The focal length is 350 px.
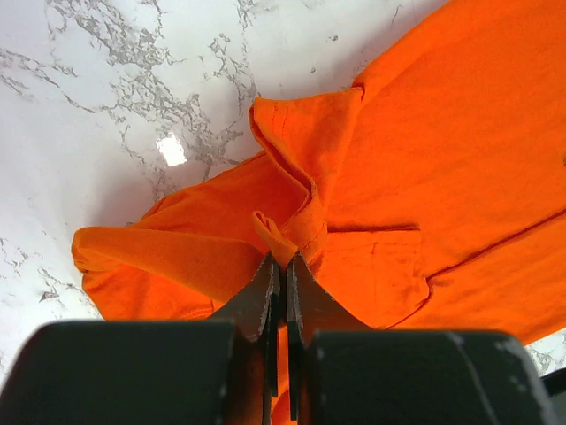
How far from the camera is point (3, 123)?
19.9 centimetres

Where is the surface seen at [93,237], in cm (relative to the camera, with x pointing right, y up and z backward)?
(-10.9, -1.3, -19.3)

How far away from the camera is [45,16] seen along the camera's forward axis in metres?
0.184

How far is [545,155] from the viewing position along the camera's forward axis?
25.9cm

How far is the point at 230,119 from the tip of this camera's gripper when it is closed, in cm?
10.9

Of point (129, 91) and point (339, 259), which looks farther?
point (339, 259)

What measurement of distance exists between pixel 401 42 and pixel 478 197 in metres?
0.132

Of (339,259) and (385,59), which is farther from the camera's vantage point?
(339,259)

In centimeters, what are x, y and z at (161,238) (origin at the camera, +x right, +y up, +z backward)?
(-6.6, -1.3, -18.1)

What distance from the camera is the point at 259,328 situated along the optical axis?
7.0 centimetres

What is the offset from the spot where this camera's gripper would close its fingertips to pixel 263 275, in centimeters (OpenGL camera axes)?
(-0.6, -0.1, 4.0)

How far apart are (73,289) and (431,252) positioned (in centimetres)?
26.7

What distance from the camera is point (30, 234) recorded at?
0.736ft

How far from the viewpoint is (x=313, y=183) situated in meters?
0.191

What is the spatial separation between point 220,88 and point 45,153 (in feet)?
0.373

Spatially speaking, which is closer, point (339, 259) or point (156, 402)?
point (156, 402)

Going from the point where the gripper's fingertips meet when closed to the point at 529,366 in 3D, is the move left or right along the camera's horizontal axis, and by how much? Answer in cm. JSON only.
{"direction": "right", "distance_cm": 2.4}

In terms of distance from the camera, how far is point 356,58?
216mm

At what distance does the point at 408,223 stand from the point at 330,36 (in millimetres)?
142

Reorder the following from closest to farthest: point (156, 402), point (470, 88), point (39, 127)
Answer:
1. point (156, 402)
2. point (39, 127)
3. point (470, 88)

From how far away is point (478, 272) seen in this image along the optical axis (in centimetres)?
28.6

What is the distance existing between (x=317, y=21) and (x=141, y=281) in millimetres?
201

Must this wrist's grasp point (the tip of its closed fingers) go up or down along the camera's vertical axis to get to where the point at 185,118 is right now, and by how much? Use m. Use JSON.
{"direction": "up", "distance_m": 0.078}

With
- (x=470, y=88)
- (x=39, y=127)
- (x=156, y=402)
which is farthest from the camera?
(x=470, y=88)

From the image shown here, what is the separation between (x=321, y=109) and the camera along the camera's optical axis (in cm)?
20.1

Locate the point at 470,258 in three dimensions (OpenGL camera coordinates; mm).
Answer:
(149, -36, -281)

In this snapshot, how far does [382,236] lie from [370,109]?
3.63 inches
